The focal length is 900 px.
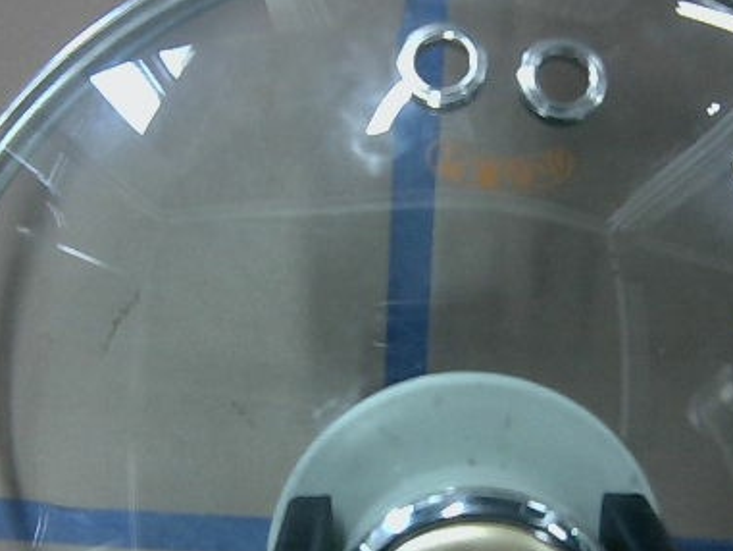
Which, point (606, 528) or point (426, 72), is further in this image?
point (426, 72)

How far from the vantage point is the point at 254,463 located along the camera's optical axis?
221mm

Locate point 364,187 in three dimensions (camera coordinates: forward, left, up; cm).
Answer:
(21.2, 0.0, 2.0)

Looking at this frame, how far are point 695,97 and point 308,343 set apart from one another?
0.11 metres

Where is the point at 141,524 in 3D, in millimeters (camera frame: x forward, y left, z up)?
(226, 57, -63)

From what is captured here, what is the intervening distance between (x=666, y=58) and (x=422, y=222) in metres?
0.07

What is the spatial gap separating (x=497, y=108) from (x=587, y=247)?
0.04 metres

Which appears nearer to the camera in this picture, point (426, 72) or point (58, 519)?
point (426, 72)

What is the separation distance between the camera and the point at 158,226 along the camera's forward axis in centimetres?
21.8

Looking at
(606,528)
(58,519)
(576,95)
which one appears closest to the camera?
(606,528)

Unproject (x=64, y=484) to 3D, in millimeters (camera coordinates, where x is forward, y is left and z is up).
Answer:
(227, 76, -53)

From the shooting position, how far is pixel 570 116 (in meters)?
0.21

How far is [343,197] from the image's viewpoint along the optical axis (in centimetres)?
21.3

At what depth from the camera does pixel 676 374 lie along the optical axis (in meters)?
0.21

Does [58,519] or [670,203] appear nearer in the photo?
[670,203]

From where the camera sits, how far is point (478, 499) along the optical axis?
0.430ft

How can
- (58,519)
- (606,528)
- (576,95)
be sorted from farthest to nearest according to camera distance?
(58,519)
(576,95)
(606,528)

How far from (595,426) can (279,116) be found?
0.10 m

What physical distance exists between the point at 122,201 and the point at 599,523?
135 millimetres

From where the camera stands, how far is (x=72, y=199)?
0.715ft

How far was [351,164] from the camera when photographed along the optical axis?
212 millimetres

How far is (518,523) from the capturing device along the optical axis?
12.7cm

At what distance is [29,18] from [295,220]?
3.02 inches
